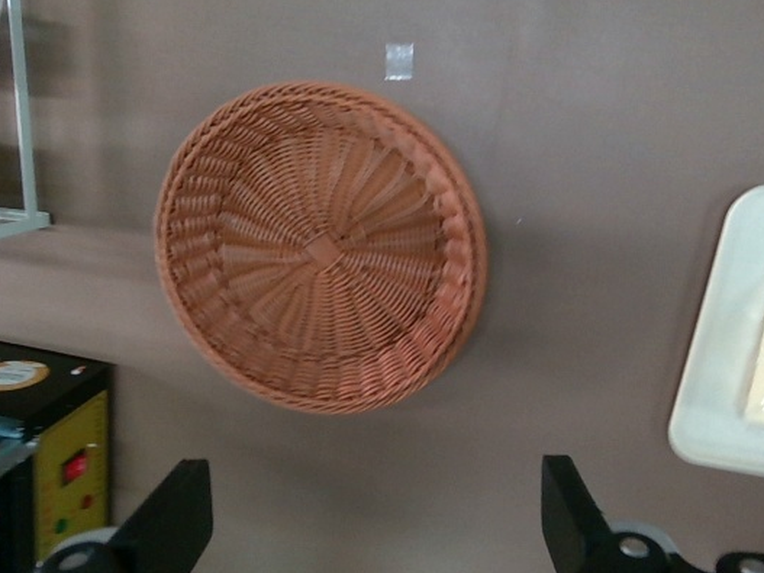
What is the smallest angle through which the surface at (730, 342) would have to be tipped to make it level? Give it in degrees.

2°.

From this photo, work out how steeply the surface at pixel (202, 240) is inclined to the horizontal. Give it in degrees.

56°.

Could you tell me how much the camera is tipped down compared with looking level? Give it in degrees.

70°.

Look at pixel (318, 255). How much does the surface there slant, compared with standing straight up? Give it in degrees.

90°.

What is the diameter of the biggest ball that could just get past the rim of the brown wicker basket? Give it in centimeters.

27.3 cm.

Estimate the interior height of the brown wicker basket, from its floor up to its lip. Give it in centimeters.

5.0 cm.

